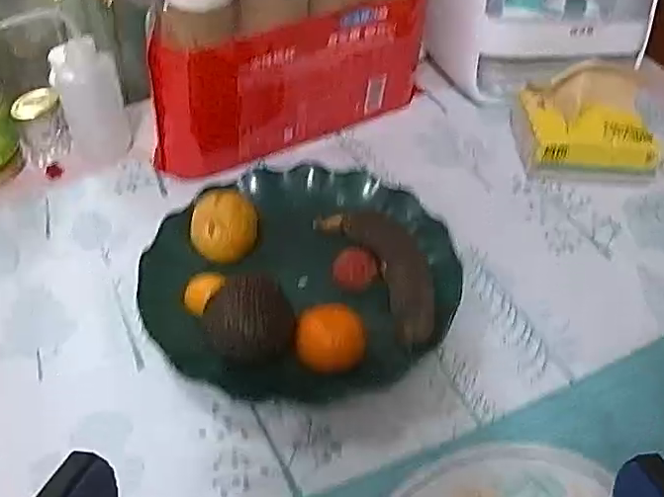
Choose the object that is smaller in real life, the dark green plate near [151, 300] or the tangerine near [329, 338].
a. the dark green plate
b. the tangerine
b. the tangerine
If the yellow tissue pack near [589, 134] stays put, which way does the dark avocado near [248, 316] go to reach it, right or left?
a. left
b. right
b. right
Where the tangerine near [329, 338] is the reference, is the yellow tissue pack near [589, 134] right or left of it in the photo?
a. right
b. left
a. right
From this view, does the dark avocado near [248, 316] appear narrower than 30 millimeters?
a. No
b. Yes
a. No
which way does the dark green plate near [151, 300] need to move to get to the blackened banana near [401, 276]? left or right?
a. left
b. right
b. right
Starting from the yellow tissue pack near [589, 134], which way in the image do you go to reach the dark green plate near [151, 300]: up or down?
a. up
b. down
b. down
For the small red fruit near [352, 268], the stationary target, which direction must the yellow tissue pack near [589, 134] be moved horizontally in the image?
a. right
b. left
b. left
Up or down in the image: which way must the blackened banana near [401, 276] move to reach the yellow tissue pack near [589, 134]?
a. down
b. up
b. up
